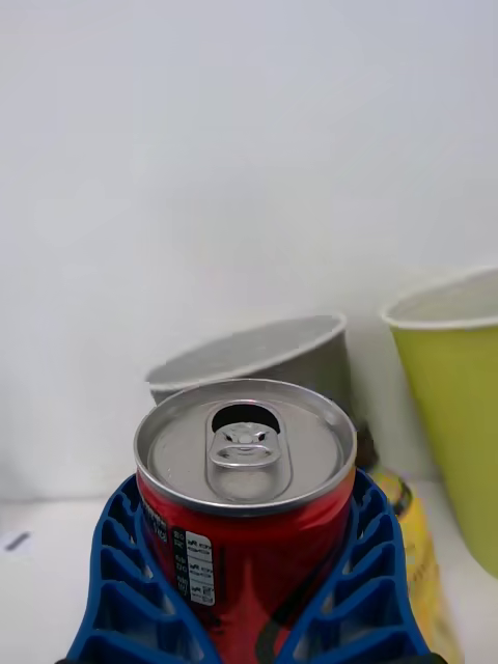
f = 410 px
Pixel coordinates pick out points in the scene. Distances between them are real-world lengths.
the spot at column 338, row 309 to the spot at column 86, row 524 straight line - 46.4 centimeters
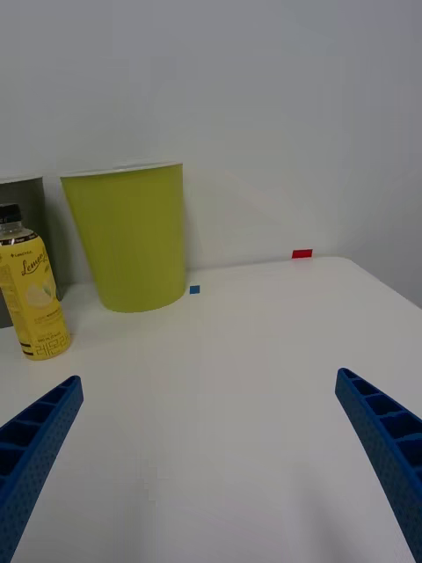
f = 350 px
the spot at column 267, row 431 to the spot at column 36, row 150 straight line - 60.6 centimeters
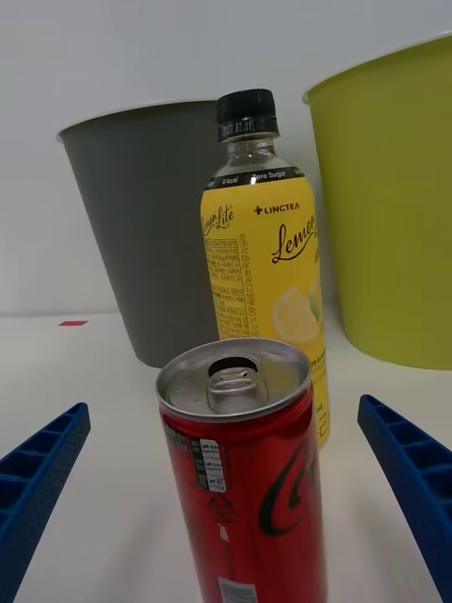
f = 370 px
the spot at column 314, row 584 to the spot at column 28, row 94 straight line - 57.3 centimeters
